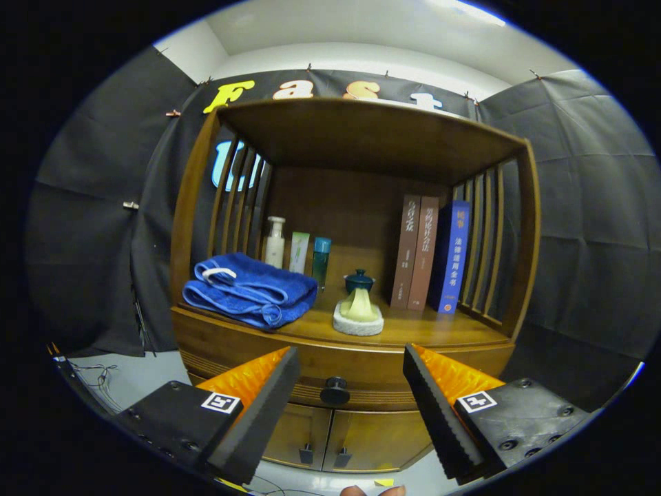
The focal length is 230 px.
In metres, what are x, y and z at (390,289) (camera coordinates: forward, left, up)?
(0.586, -0.160, -0.129)

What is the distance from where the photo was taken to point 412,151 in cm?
40.6

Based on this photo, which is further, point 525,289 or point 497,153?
point 497,153

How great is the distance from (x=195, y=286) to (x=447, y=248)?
0.461 meters

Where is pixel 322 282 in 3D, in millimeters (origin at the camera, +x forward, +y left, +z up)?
(523, 19, -93)

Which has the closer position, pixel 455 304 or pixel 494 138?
pixel 494 138

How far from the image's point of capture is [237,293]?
28.5 centimetres

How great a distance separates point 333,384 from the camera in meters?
0.237

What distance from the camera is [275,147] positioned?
46.9cm

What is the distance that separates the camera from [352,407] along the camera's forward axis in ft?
0.816

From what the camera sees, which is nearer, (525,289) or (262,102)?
(525,289)

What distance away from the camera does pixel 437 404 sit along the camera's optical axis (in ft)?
0.209

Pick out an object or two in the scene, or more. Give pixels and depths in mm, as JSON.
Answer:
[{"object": "white stand", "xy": [359, 313], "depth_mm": 292}, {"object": "wooden cabinet", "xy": [348, 344], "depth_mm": 260}, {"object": "countertop", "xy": [450, 331], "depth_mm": 300}, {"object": "small teapot", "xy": [359, 280], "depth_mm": 488}, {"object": "folded blue towel", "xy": [248, 289], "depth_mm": 302}, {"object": "round dark knob", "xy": [334, 390], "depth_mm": 225}]

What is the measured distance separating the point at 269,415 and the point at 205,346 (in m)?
0.262

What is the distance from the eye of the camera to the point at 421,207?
43.4cm

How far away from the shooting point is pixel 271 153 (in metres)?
0.510

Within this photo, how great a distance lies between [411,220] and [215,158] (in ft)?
3.315

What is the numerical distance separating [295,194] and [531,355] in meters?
1.069
